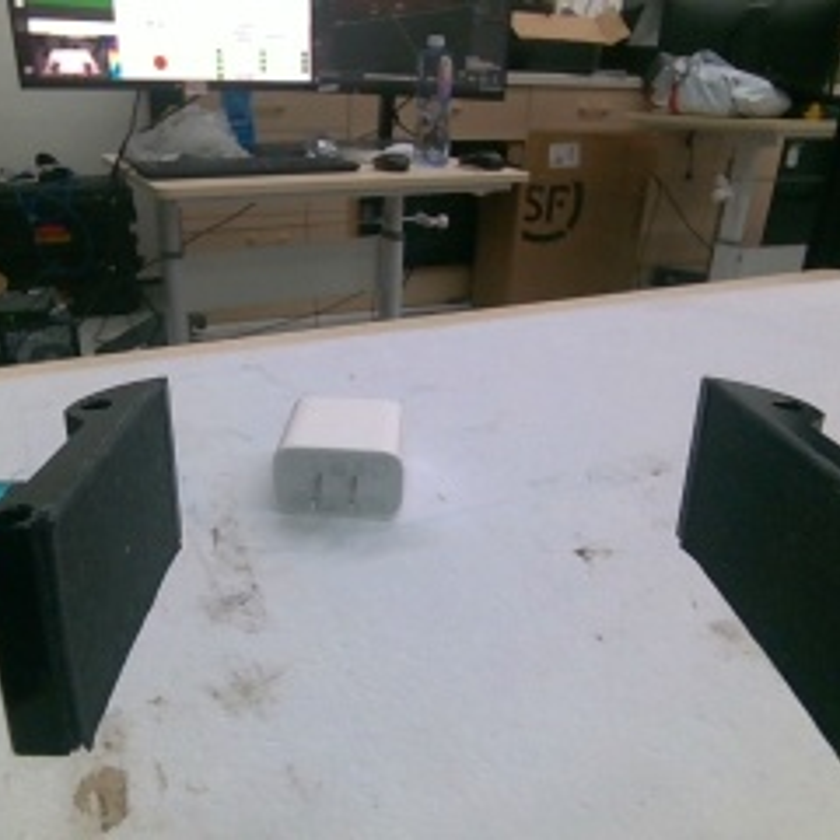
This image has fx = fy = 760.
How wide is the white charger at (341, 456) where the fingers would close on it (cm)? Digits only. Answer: 4.5
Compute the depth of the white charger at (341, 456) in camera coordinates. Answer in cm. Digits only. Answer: 26.7
